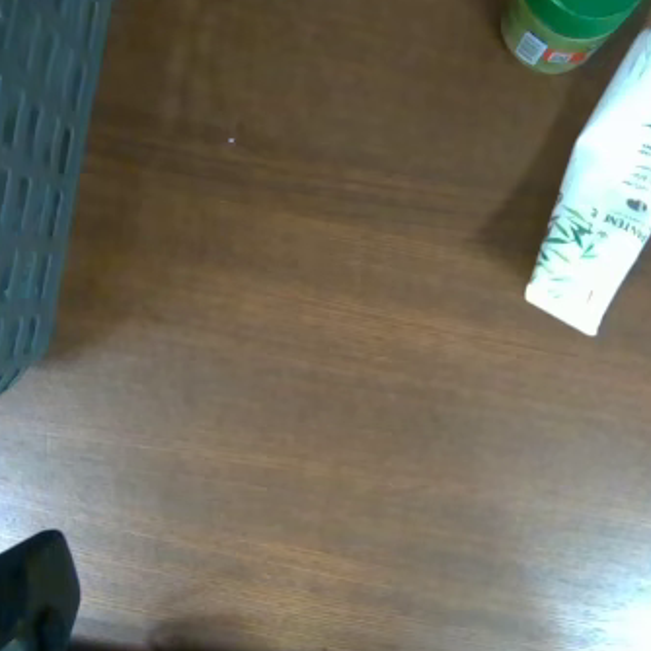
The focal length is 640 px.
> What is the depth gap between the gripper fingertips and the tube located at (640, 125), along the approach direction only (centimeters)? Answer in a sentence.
Looking down the gripper's axis, the fingertips are behind the tube located at (640, 125) by 33.2 centimeters.
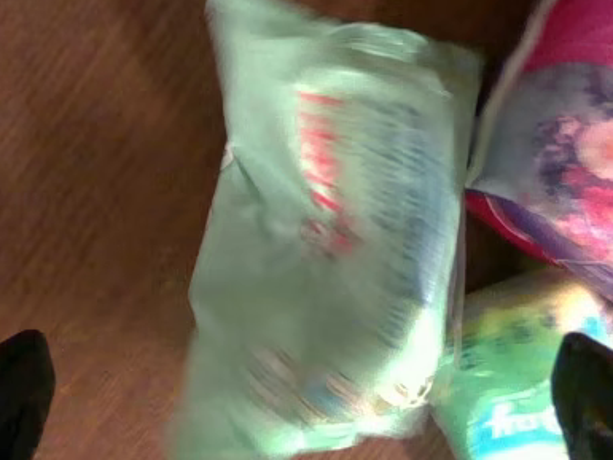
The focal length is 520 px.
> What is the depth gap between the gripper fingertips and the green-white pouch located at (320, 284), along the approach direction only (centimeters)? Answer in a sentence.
Looking down the gripper's axis, the fingertips are behind the green-white pouch located at (320, 284) by 4.6 centimeters.
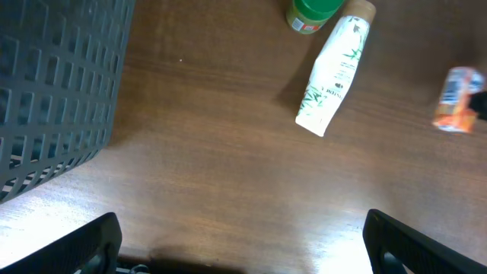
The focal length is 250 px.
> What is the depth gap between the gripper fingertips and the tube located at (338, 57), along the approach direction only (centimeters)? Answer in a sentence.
Looking down the gripper's axis, the fingertips are behind the tube located at (338, 57) by 33.1 centimeters.
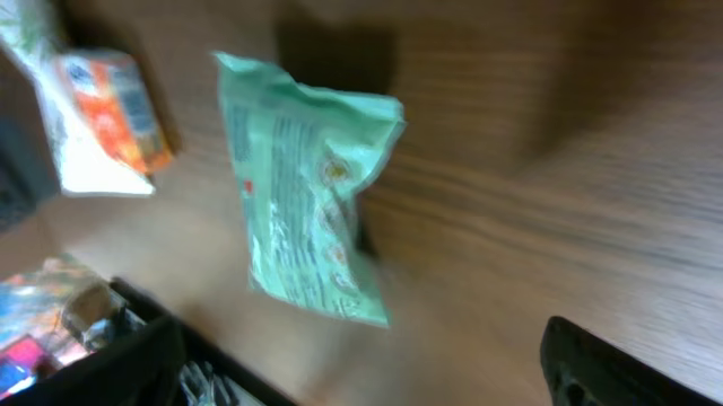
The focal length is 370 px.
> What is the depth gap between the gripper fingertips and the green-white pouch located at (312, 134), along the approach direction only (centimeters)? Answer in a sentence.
Looking down the gripper's axis, the fingertips are behind the green-white pouch located at (312, 134) by 4.7 centimeters.
